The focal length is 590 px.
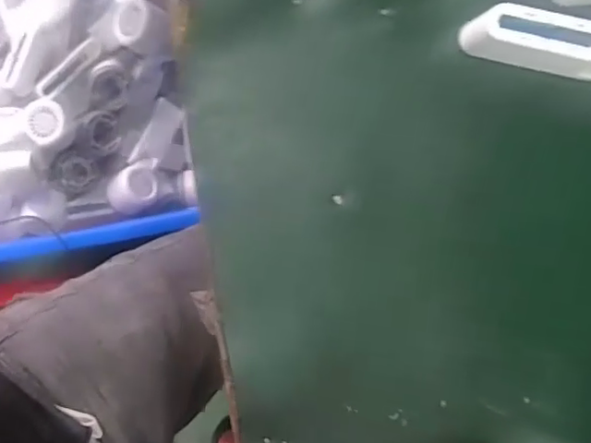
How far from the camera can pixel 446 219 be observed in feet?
1.361

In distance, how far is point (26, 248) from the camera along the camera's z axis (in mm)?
643

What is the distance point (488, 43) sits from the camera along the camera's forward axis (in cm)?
41.6

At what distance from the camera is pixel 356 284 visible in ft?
1.338

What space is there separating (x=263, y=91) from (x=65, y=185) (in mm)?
451

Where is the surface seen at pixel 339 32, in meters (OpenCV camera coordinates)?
(0.024, -0.121, 0.415)

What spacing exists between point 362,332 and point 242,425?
4.03 inches

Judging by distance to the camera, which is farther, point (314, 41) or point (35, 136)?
point (35, 136)

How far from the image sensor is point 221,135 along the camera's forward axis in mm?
393

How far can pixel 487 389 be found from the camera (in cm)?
44.3

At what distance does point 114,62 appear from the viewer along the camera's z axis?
0.737m

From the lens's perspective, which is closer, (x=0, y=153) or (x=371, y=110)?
(x=371, y=110)

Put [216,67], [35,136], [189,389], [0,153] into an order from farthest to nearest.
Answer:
[35,136], [0,153], [189,389], [216,67]

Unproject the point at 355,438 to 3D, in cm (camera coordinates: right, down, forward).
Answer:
(4.0, 15.2, 41.4)

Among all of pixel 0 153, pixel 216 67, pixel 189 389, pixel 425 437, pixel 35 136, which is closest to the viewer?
pixel 216 67

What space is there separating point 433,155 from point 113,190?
0.466 m

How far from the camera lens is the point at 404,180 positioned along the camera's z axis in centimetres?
41.0

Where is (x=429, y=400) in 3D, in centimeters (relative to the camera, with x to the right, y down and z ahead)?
(9.1, 12.7, 43.0)

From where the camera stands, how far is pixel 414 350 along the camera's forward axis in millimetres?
416

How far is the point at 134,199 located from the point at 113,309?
28.0 centimetres

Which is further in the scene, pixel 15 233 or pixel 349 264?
pixel 15 233

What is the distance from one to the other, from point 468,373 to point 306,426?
0.394 feet

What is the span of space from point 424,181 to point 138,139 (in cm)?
46.8
